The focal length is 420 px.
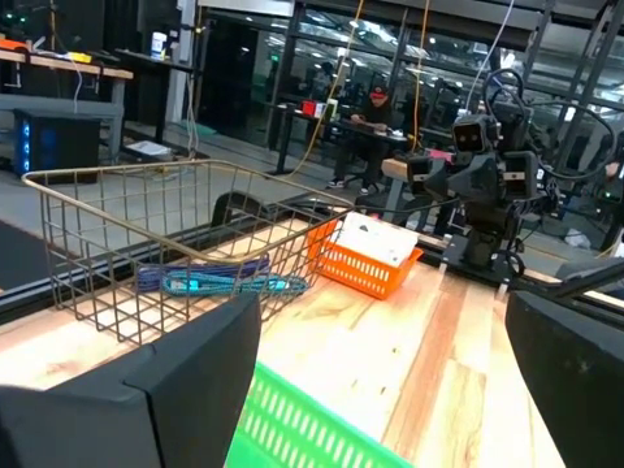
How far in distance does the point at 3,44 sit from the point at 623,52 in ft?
15.806

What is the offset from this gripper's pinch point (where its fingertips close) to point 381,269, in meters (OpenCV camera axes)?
(0.075, 0.028, 0.454)

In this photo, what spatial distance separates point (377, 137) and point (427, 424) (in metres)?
4.246

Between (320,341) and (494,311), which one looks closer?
(320,341)

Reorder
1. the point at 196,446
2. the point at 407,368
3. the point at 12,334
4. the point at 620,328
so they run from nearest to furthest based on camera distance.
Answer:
the point at 196,446 → the point at 12,334 → the point at 407,368 → the point at 620,328

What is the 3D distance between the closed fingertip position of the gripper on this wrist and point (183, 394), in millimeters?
56

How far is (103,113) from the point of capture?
3.506 meters

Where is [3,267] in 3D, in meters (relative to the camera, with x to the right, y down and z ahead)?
(-1.396, 0.152, 2.031)

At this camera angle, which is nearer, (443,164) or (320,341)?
(320,341)

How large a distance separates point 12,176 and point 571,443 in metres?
3.825

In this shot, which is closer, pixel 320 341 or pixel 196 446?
pixel 196 446

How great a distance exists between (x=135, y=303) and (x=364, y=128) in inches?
164.61

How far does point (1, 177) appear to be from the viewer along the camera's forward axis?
3.117 meters

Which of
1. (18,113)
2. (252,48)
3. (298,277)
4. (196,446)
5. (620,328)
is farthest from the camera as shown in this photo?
(252,48)

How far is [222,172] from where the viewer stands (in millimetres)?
4451

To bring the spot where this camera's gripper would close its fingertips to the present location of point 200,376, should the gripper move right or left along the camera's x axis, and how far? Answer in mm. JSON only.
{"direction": "left", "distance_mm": 39}

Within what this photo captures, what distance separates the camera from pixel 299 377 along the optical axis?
0.385 metres

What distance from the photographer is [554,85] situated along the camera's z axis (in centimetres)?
378.7

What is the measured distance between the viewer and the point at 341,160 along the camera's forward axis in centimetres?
467.7

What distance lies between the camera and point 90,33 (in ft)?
11.807

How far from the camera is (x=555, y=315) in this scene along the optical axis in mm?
83

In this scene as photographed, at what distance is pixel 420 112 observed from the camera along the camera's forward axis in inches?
170.89

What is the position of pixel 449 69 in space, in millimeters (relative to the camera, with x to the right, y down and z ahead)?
(1401, -1674, 4180)

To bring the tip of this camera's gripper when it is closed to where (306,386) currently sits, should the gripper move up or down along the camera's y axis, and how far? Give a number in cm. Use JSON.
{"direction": "down", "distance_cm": 11.6}

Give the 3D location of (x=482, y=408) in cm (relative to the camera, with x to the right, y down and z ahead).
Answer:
(16.6, 16.9, 39.0)

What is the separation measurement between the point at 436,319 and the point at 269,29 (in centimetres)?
477.1

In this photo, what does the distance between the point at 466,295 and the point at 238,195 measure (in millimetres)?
421
